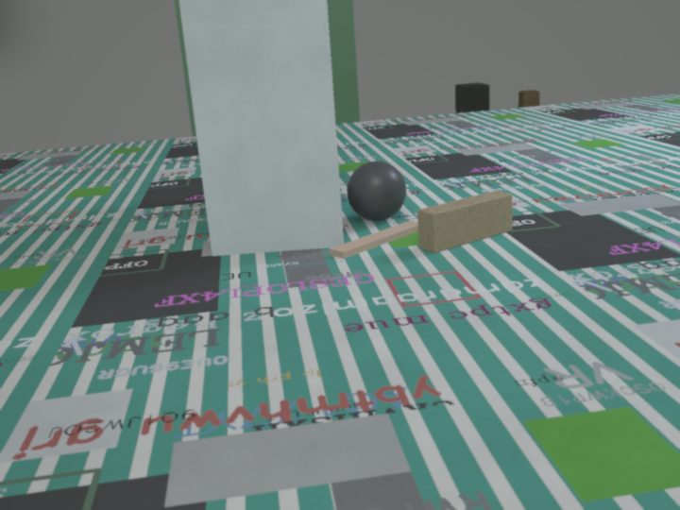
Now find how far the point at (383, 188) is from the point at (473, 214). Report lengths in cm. 6.6 cm.
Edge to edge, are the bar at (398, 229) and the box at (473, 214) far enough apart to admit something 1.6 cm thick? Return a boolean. True
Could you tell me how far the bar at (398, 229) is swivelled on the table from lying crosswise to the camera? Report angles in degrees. 44°.
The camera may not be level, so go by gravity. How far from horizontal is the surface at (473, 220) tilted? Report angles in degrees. 90°.
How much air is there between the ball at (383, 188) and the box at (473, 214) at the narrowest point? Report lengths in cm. 4.8 cm.
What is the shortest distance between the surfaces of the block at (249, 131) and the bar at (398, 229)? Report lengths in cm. 0.5 cm.
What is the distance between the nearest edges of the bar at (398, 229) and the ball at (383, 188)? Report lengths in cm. 1.3 cm.
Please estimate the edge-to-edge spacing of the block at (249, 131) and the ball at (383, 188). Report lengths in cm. 0.4 cm.
